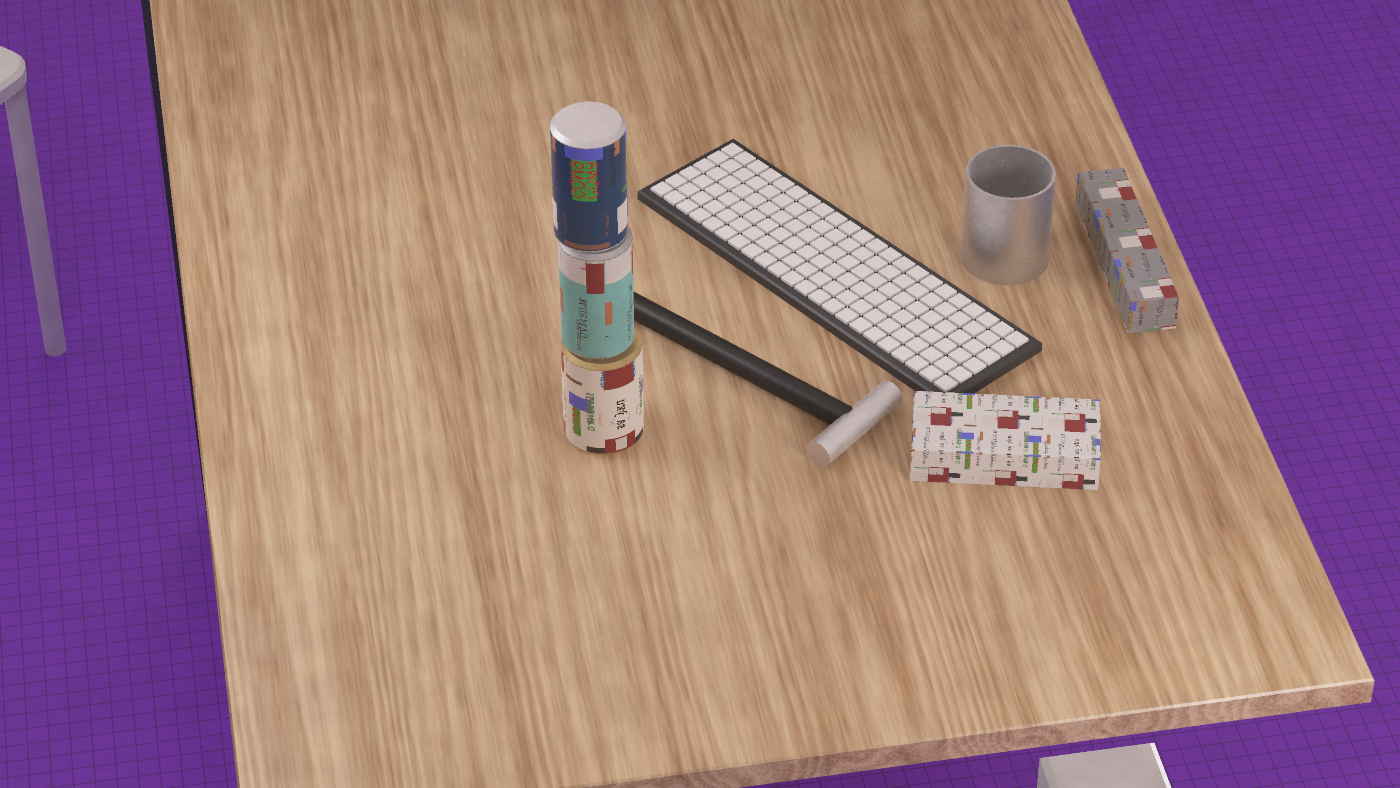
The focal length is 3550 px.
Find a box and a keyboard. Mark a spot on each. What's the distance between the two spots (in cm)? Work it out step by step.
Box: at (1006, 440), depth: about 322.5 cm
Keyboard: at (839, 272), depth: about 344.3 cm
Offset across the image: about 21.5 cm
Depth offset = 344.3 - 322.5 = 21.8 cm
Distance = sqrt(offset across the image^2 + depth offset^2) = sqrt(21.5^2 + 21.8^2) = 30.6 cm
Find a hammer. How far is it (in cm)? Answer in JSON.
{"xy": [777, 382], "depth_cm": 331.3}
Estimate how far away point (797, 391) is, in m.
3.302
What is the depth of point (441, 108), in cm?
367.3
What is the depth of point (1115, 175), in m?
3.520
